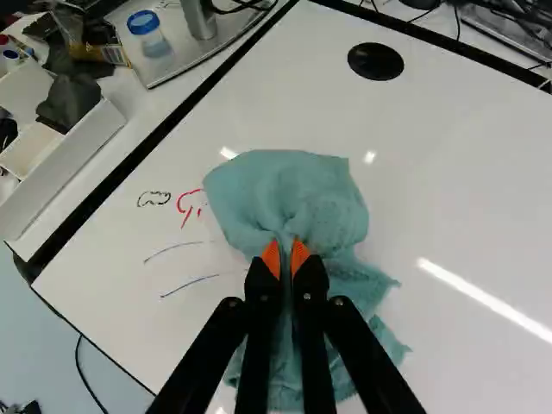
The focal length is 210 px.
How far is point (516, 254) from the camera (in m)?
0.22
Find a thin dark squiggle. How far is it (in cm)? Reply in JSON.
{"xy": [216, 275], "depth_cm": 21.3}
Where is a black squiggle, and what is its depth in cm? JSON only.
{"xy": [148, 197], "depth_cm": 24.1}
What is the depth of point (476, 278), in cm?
21.2
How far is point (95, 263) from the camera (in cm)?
21.5
